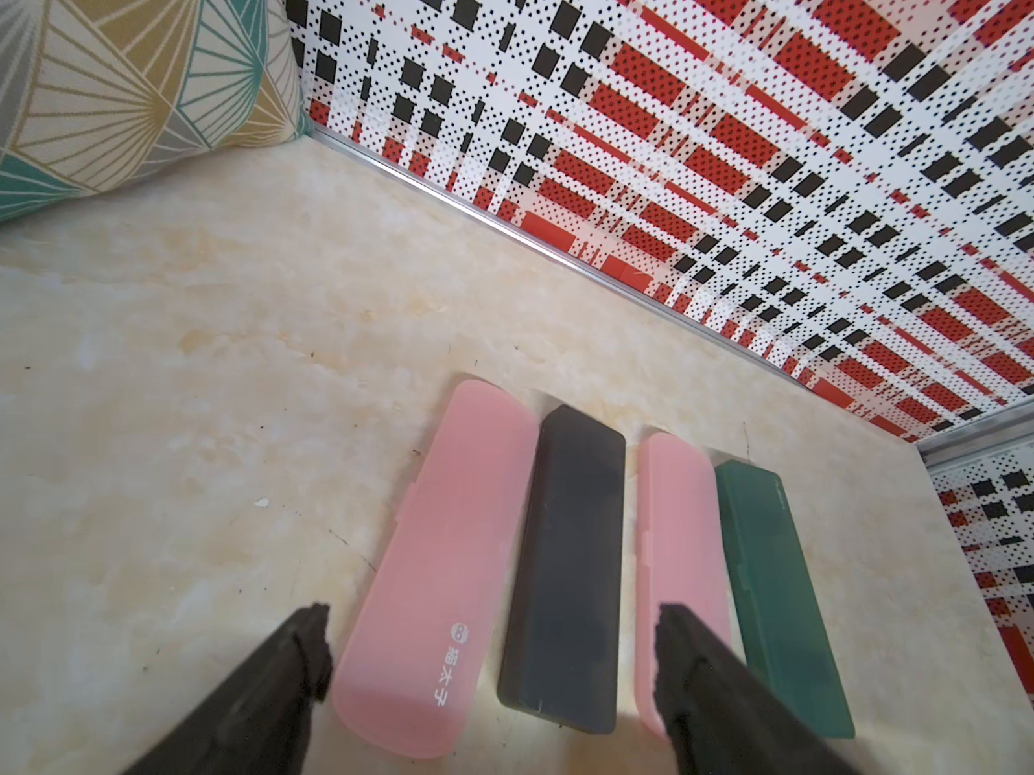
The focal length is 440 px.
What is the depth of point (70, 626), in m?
0.199
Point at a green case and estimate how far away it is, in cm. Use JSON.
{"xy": [791, 663], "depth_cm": 33.0}
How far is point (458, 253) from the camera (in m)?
0.422
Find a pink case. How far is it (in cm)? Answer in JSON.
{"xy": [415, 652], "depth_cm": 24.2}
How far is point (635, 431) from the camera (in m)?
0.409
